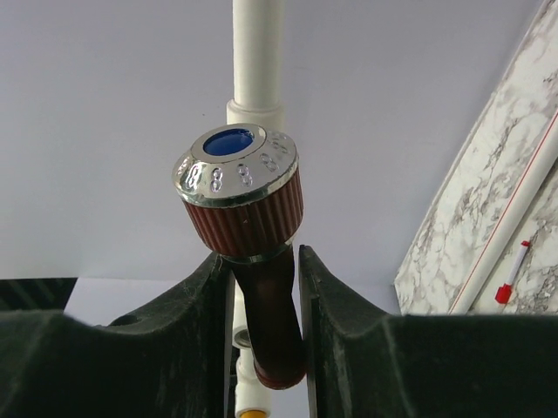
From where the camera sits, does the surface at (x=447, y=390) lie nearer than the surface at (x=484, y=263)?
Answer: yes
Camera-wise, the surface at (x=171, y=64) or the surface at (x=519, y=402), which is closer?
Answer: the surface at (x=519, y=402)
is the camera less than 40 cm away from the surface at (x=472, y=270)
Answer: no
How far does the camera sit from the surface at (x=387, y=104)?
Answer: approx. 59.5 cm
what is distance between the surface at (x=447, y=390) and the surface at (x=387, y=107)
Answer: approx. 62.7 cm
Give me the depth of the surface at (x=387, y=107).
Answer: approx. 60.0 cm
